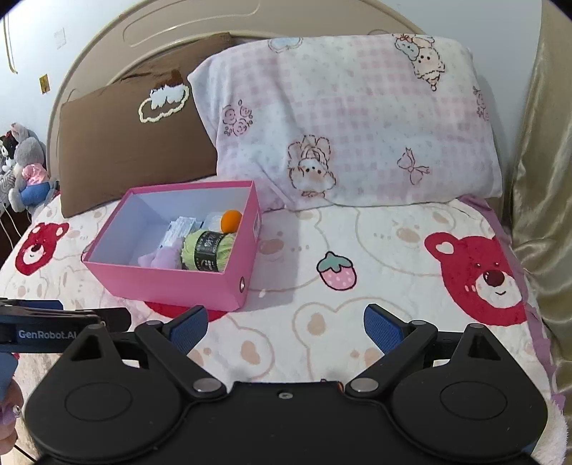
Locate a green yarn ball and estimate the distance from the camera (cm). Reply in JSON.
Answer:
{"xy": [209, 250], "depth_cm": 40.6}

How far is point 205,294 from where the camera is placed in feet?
1.21

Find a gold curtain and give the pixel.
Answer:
(543, 178)

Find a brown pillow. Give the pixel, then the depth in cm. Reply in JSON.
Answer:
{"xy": [132, 142], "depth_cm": 55.3}

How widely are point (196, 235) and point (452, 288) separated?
43.9cm

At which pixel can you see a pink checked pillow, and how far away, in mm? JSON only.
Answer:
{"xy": [350, 118], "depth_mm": 467}

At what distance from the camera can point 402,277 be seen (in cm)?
41.2

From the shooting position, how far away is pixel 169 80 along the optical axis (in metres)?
0.50

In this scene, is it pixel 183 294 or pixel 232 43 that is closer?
pixel 183 294

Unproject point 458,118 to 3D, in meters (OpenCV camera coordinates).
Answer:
(0.376, -0.280, 0.433)

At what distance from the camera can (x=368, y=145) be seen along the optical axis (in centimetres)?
48.3

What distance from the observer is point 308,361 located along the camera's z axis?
338 millimetres

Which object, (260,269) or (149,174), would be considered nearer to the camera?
(260,269)

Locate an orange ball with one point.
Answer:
(231, 220)

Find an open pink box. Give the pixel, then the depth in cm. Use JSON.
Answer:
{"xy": [167, 279], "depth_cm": 35.5}

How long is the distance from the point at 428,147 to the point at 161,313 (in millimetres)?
598

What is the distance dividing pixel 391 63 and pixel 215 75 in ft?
1.22

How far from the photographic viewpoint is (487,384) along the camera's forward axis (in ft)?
0.15

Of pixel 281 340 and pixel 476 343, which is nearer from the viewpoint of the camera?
pixel 476 343

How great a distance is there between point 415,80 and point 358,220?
1.110 ft

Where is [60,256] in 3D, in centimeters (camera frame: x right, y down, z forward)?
(-58.7, 2.2, 51.0)

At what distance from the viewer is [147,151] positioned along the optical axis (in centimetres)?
56.4

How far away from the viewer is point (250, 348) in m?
0.36
